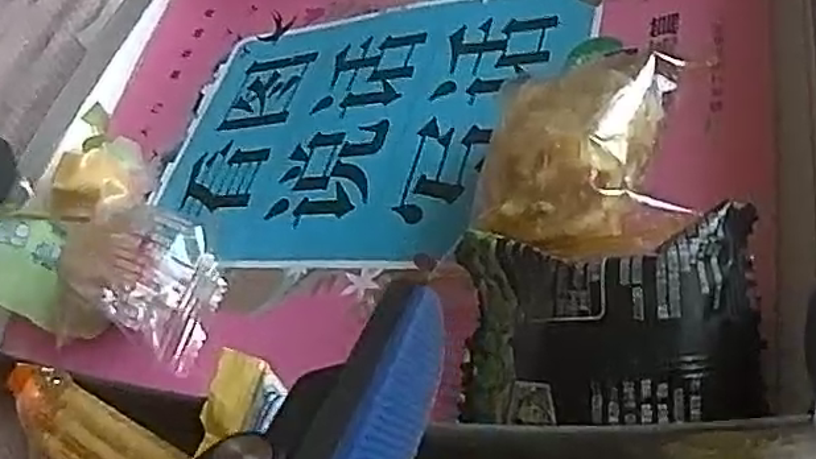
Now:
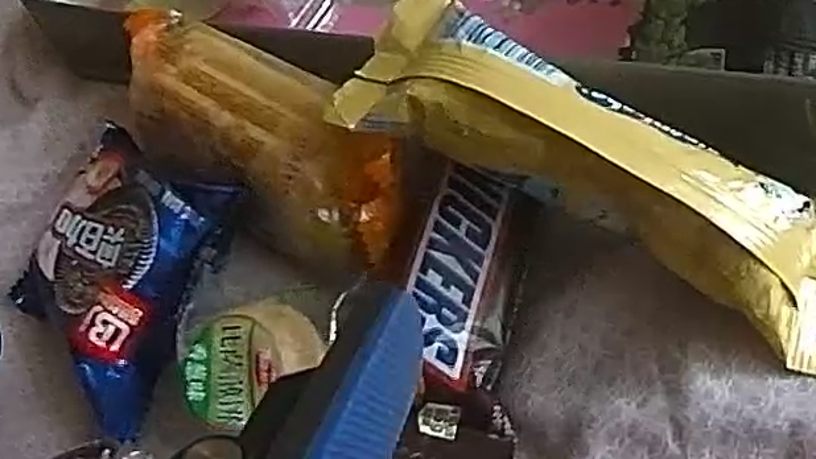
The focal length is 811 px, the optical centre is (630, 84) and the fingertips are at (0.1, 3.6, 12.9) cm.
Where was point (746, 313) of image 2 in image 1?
out of view
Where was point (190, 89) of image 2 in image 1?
[70, 456]
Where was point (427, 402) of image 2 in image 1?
out of view
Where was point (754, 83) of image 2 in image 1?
[578, 437]
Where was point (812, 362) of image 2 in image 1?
out of view
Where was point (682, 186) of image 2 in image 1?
out of view
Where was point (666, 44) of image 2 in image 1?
[499, 362]
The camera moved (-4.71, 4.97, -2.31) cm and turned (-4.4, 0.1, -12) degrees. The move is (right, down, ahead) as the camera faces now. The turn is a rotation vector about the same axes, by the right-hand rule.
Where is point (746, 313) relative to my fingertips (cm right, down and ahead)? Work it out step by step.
Match in image 1: out of view, so can't triangulate
Depth: about 15.6 cm
Right of the camera: about 2.3 cm
Down from the camera: about 4.6 cm
From the fingertips = (right, down, depth) - fingertips = (2.3, 4.6, 15.6) - (0.1, 3.6, 12.9) = (2.2, 1.0, 2.7) cm
Would closing now pinch that exact spot? no
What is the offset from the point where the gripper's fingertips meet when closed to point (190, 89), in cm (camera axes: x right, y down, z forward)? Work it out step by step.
Match in image 1: (70, 456)
Lens distortion: too large to triangulate
Depth: about 18.0 cm
Right of the camera: about -10.9 cm
Down from the camera: about 0.1 cm
From the fingertips = (right, down, depth) - fingertips = (-10.9, 0.1, 18.0) - (0.1, 3.6, 12.9) = (-11.0, -3.5, 5.1) cm
Would closing now pinch that exact spot? no
